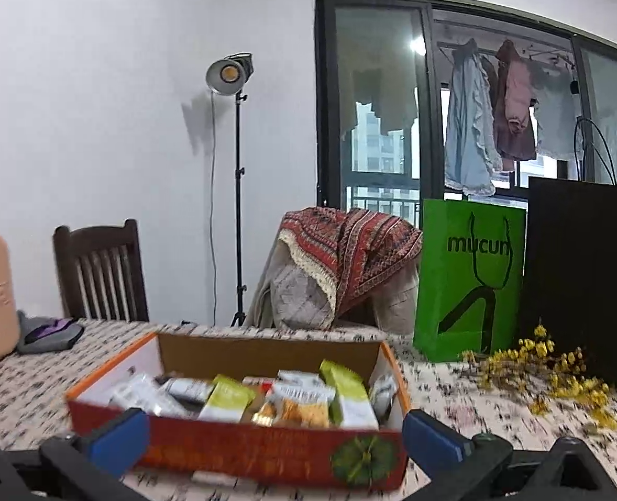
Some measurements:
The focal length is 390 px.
At what distance from the camera does the tablecloth near (485, 414) appear in cm? Reply in plain English. -> 43.0 centimeters from the camera.
Pixel (570, 75) or pixel (532, 367), farther from camera? Reply in plain English. -> It's pixel (570, 75).
So how far away from us is pixel (149, 133) in this picture in cm? Reply in plain English. -> 145.3 centimeters from the camera.
How far is pixel (261, 73) to the tablecloth near (485, 414) in cm? Reply in plain English. -> It's about 195.8 centimeters.
What's the range from the camera to pixel (505, 424) in cm? Reply in plain English. -> 40.2 centimeters or so.
how far apart pixel (78, 99) and pixel (570, 75)
I need it in cm. Reply in plain English. -> Close to 336.6 centimeters.
what is the distance from camera to pixel (261, 73) minus the distance to pixel (116, 146)
I need it in cm. Reply in plain English. -> I'd say 71.4 centimeters.
